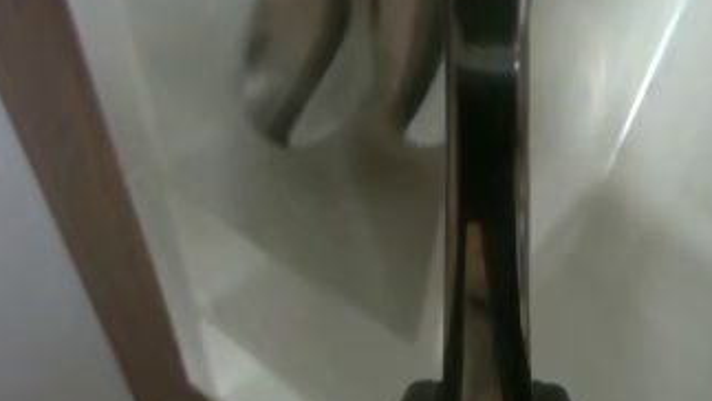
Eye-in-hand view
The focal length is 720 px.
The vector from the metal utensil @ (481, 25) to the spot at (594, 287) has a length of 12 centimeters.
As the crow flies, the spot at (620, 241) to the spot at (397, 161) is 6 centimeters.
Measured from the camera, the farther of the metal utensil @ (481, 25) and the spot at (397, 161) is the spot at (397, 161).
